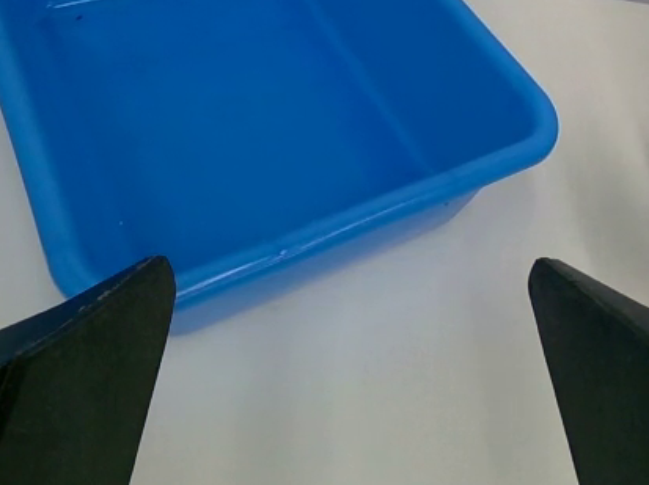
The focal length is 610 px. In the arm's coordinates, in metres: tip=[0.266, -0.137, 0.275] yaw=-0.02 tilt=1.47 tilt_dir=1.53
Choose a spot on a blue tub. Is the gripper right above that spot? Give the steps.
Blue tub: at (506, 76)
Going straight down, the gripper lands at: (282, 480)
Error right in the picture ≈ 0.121 m
Error up in the picture ≈ 0.229 m
Picture right, in the arm's axes = (cos(yaw), sin(yaw)) = (cos(-0.02), sin(-0.02)) = (1.000, -0.020)
Picture up, in the arm's axes = (-sin(yaw), cos(yaw)) = (0.020, 1.000)
Move = error right * picture right + error up * picture up = 0.121 * (1.000, -0.020) + 0.229 * (0.020, 1.000) = (0.126, 0.227) m
Target = tip + move = (0.266, -0.137) + (0.126, 0.227) = (0.392, 0.090) m
Length of the move = sqrt(0.126^2 + 0.227^2) = 0.260 m
Lined up (within 0.02 m)? 0.260 >= 0.02, so no
